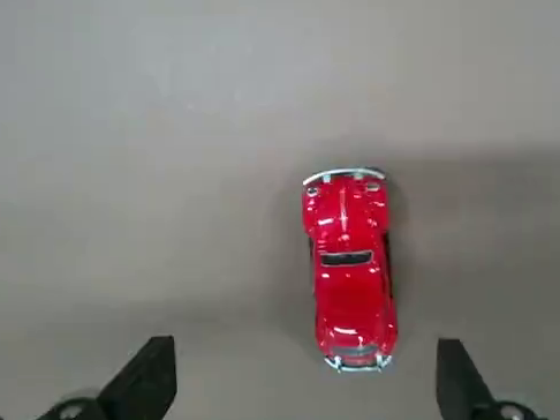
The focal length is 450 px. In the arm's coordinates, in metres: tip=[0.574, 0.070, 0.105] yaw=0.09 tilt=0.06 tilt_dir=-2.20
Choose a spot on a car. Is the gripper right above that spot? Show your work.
Car: pixel (347, 264)
Going straight down, the gripper lands at: (325, 272)
Gap right in the picture ≈ 0.011 m
Gap up in the picture ≈ 0.004 m
Picture right, in the arm's axes = (cos(yaw), sin(yaw)) = (cos(0.09), sin(0.09)) = (0.996, 0.090)
Picture up, in the arm's axes = (-sin(yaw), cos(yaw)) = (-0.090, 0.996)
Move = gap right · picture right + gap up · picture up = 0.011 · (0.996, 0.090) + 0.004 · (-0.090, 0.996) = (0.011, 0.005) m
Target = tip + move = (0.574, 0.070) + (0.011, 0.005) = (0.585, 0.075) m
Length of the move = √(0.011² + 0.005²) = 0.012 m
Lined up (within 0.02 m)? 0.012 < 0.02, so yes
